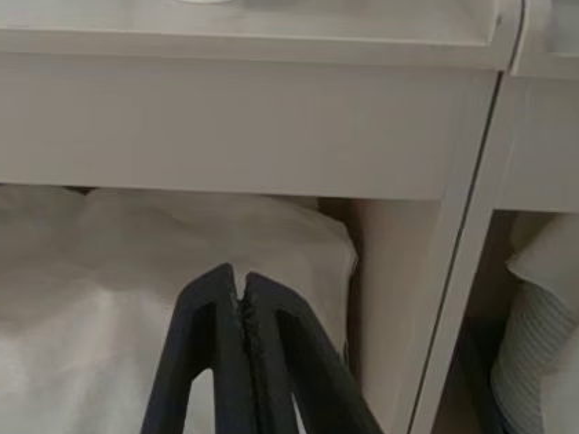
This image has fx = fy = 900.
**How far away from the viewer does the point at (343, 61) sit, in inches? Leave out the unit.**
21.2

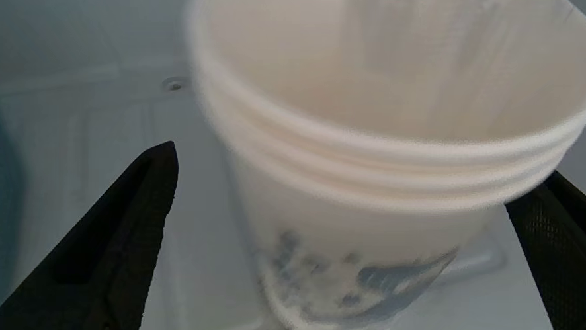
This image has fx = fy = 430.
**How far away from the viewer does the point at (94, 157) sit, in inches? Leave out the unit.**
8.2

